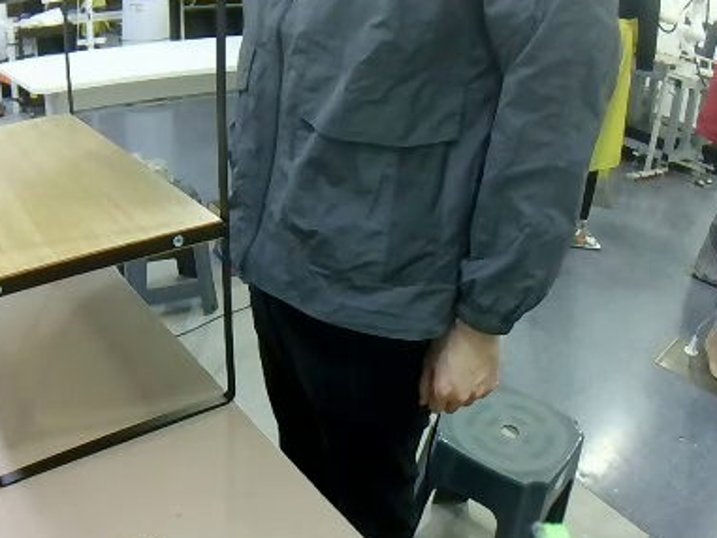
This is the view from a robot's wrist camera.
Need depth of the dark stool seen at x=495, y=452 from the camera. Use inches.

Looks like 46.9 in.

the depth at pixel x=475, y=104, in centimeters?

Somewhere near 59.2 cm.

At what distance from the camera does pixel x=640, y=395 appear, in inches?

Maybe 83.4 in.

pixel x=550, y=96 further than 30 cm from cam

yes

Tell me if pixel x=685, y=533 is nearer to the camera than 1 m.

no

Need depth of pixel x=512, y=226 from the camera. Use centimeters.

Roughly 58.0 cm from the viewpoint.

